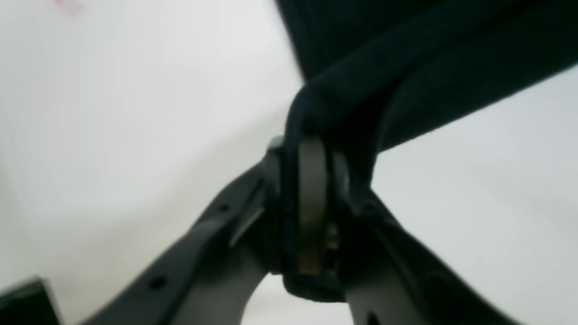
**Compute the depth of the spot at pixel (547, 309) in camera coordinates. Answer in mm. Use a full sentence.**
From where the picture was taken, the spot at pixel (547, 309) is about 164 millimeters away.

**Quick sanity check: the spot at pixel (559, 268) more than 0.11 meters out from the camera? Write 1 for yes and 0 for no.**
1

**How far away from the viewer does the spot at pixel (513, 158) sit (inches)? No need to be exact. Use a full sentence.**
The z-distance from the camera to the spot at pixel (513, 158) is 6 inches.

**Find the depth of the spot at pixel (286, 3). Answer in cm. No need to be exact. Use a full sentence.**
In camera coordinates, the spot at pixel (286, 3) has a depth of 20 centimeters.

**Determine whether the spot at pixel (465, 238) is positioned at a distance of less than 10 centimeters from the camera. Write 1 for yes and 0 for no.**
0

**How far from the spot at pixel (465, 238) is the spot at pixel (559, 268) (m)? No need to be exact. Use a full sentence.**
The distance of the spot at pixel (559, 268) from the spot at pixel (465, 238) is about 0.05 meters.

